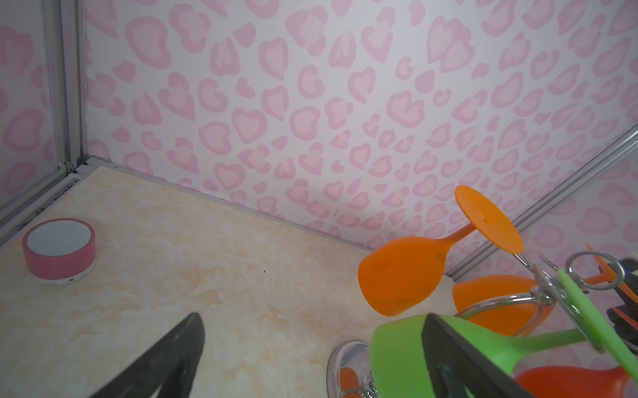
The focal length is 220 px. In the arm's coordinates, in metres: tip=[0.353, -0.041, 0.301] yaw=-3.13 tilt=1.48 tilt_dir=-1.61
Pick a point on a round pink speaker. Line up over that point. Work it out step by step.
Round pink speaker: pixel (58, 243)
Going straight down, the gripper lands: below the image
Gap right in the image ~ -0.223 m
Gap up in the image ~ 0.155 m
Image right, in the arm's axes = (cos(yaw), sin(yaw)) = (cos(-3.13), sin(-3.13)) = (-1.000, -0.012)
Image up, in the arm's axes = (-sin(yaw), cos(yaw)) = (0.012, -1.000)
Move = gap right * image right + gap up * image up = -0.223 * (-1.000, -0.012) + 0.155 * (0.012, -1.000) = (0.225, -0.152) m
New position = tip + move = (0.353, -0.041) + (0.225, -0.152) = (0.578, -0.193) m
Distance to move = sqrt(0.225**2 + (-0.152)**2) = 0.272 m
Lined up before the move (within 0.02 m)? 0.272 >= 0.02, so no
